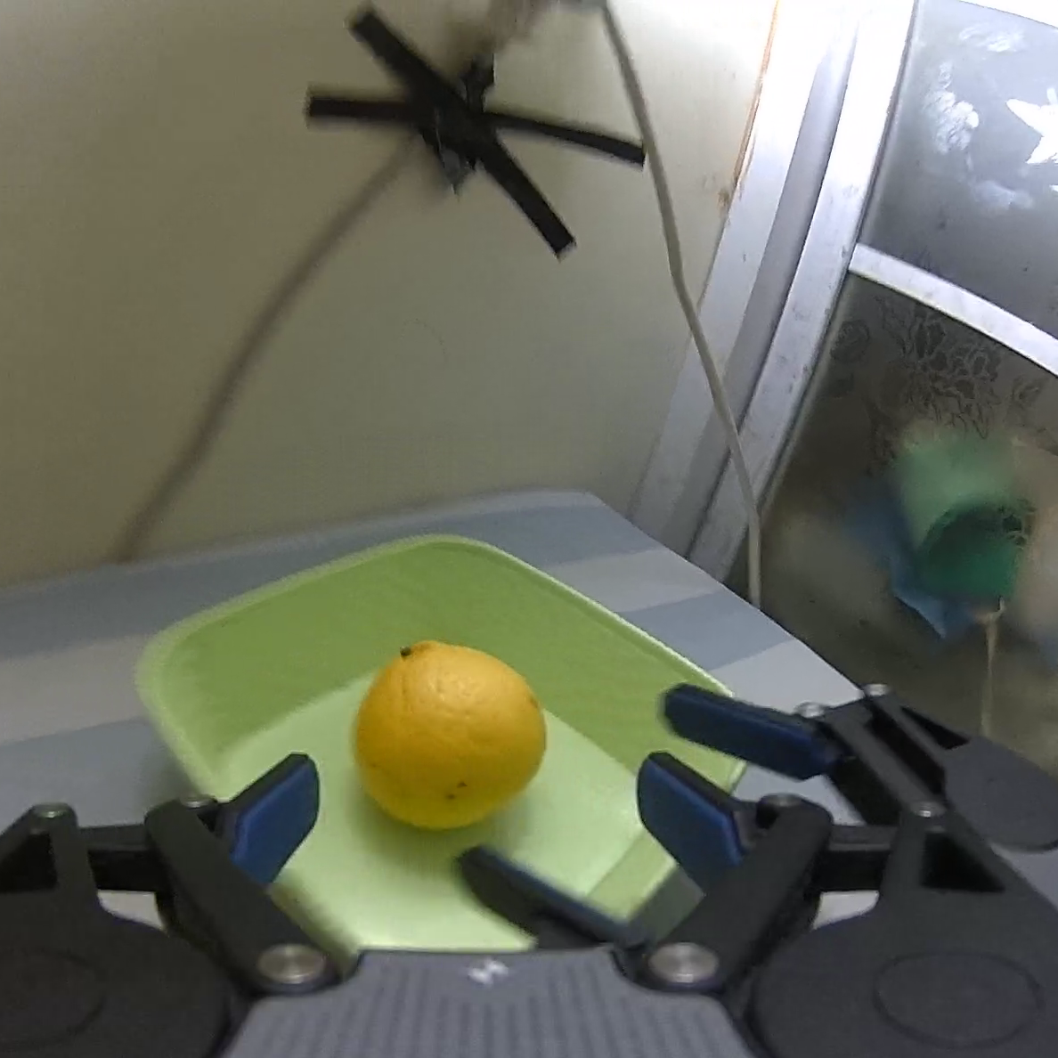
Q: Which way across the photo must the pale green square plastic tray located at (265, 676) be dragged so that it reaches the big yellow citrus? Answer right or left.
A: right
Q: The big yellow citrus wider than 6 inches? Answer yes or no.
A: no
